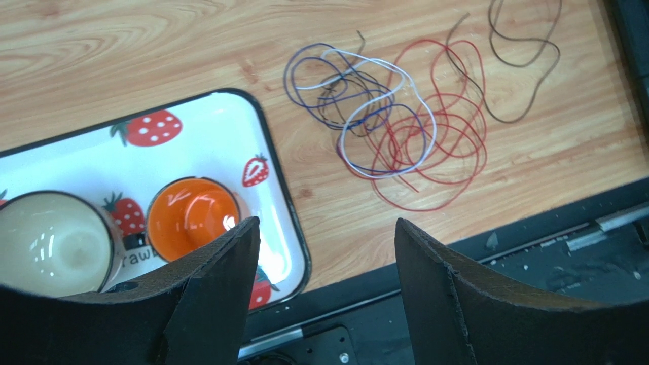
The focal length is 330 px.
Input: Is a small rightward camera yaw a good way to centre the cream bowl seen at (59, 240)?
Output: No
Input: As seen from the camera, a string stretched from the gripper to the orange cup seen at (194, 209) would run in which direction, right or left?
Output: Left
